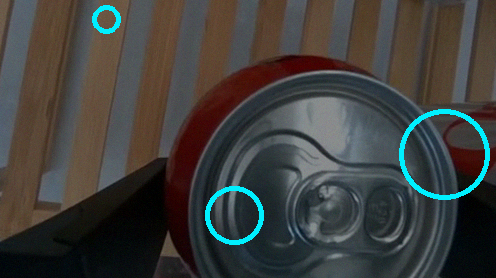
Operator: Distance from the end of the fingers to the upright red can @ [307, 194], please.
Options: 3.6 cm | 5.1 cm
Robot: 3.6 cm
